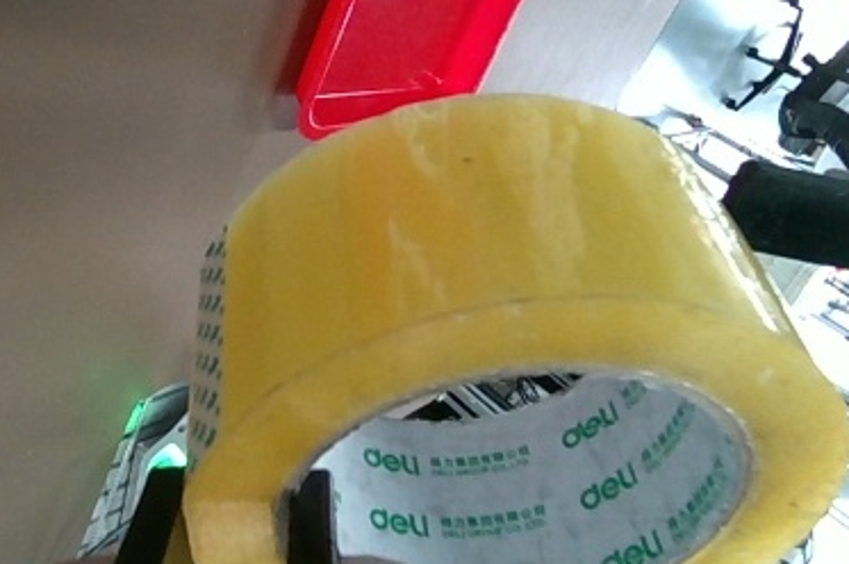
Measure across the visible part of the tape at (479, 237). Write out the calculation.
Real span ~ 9.2 cm
Opposite edges: (198, 356), (819, 373)
Apparent span = sqrt((819 - 198)**2 + (373 - 356)**2) = 621 px
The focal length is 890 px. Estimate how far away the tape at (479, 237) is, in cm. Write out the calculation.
Depth = focal length * real span / apparent span = 890 * 9.2 / 621 = 13.2 cm
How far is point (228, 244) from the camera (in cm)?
15.7
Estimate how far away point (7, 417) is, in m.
0.711
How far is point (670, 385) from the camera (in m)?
0.123
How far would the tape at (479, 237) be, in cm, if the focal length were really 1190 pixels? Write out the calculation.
Depth = focal length * real span / apparent span = 1190 * 9.2 / 621 = 17.6 cm
